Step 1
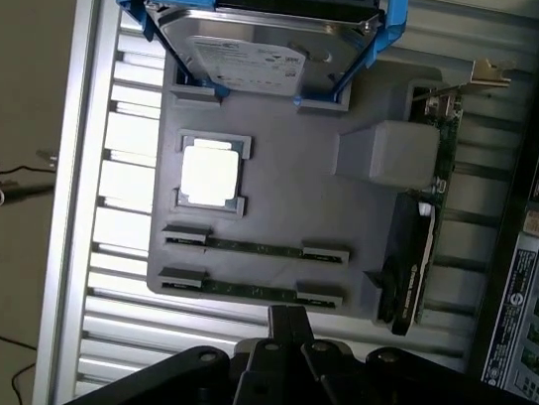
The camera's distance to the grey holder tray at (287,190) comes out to 0.313 m.
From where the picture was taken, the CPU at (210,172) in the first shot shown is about 0.298 m away.
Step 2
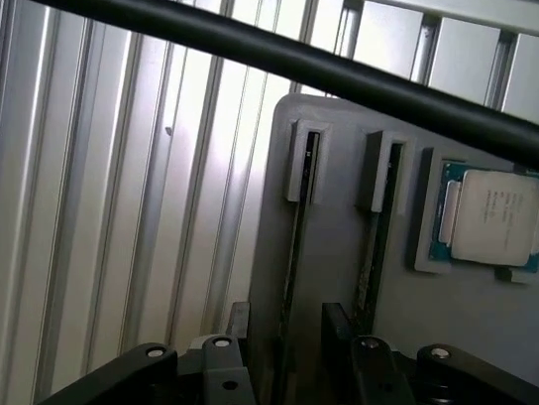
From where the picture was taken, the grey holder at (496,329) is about 0.199 m away.
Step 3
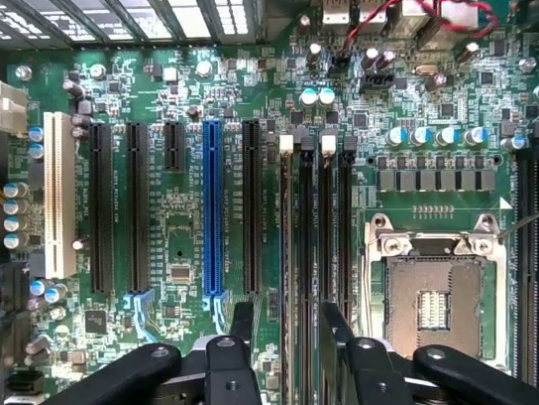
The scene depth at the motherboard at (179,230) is 0.212 m.
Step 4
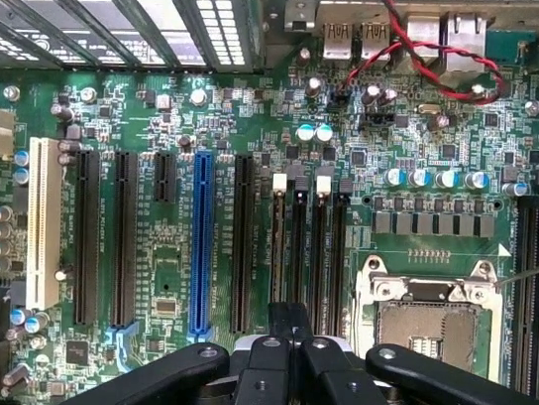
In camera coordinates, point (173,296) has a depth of 0.205 m.
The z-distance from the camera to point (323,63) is 0.195 m.
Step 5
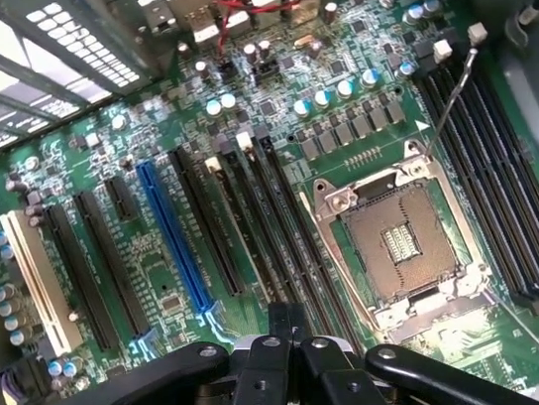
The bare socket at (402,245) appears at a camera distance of 0.223 m.
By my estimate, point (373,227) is 0.222 m from the camera.
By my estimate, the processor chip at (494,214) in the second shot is 0.180 m from the camera.
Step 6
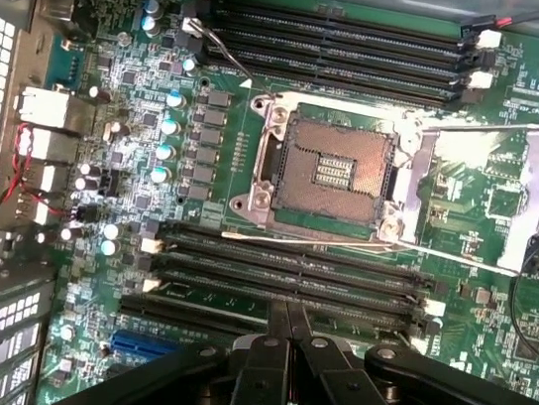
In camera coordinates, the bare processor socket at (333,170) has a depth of 0.213 m.
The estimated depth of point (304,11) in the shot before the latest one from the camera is 0.215 m.
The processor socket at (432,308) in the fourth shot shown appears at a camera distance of 0.202 m.
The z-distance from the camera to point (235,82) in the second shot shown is 0.192 m.
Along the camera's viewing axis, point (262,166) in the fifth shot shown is 0.225 m out.
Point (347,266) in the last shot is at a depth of 0.210 m.
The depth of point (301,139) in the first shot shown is 0.309 m.
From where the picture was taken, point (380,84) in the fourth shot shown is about 0.202 m away.
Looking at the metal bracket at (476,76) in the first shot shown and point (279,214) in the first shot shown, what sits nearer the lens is the metal bracket at (476,76) in the first shot shown.
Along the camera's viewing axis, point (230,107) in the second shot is 0.192 m out.
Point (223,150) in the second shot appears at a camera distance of 0.194 m.
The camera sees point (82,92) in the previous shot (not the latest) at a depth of 0.207 m.
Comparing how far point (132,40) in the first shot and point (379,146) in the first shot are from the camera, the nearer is point (379,146) in the first shot.
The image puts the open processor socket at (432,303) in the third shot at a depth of 0.209 m.
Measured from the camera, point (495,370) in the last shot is 0.211 m away.
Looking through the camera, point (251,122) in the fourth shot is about 0.203 m away.
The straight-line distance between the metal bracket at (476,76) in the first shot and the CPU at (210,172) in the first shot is 0.185 m.
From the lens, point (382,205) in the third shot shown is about 0.210 m away.
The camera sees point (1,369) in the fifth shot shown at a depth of 0.217 m.
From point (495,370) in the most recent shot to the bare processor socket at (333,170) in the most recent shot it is 0.138 m.
